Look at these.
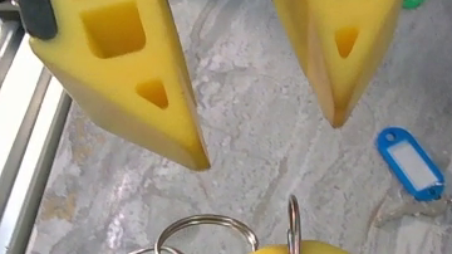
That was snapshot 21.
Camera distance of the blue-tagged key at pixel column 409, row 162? Estimated at 27.7 centimeters.
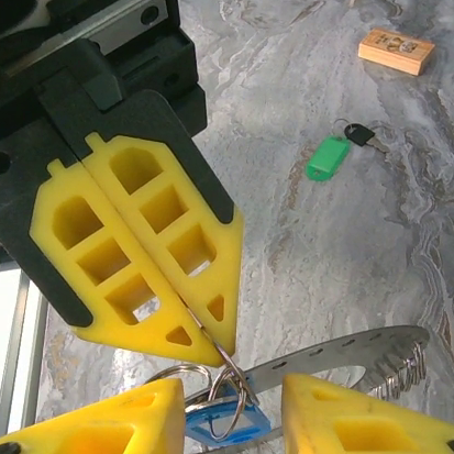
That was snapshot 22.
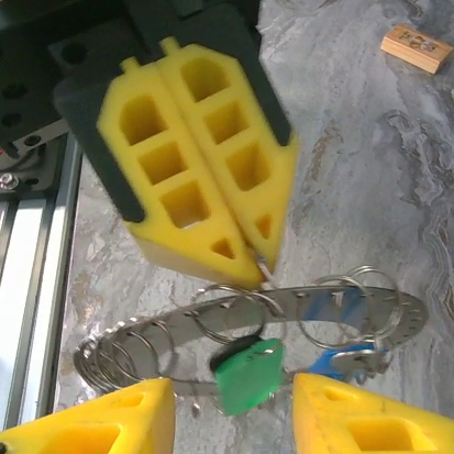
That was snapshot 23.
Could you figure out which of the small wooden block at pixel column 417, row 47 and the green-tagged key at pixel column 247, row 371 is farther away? That's the small wooden block.
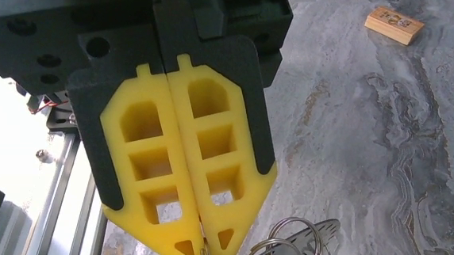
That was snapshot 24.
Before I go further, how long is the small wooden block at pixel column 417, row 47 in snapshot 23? 6.2 centimeters.
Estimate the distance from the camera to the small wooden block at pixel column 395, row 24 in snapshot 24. The camera is 36.8 centimeters from the small wooden block at pixel column 395, row 24 in snapshot 24.
